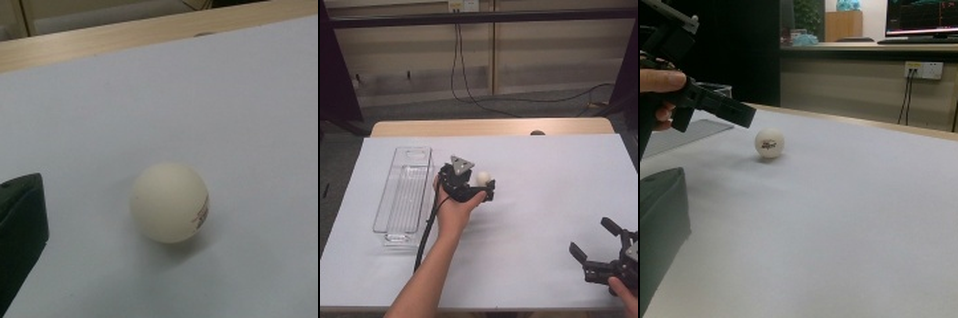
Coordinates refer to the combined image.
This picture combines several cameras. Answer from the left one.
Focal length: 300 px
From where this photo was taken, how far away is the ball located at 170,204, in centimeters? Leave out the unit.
13.4
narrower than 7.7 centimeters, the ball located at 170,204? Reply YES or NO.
YES.
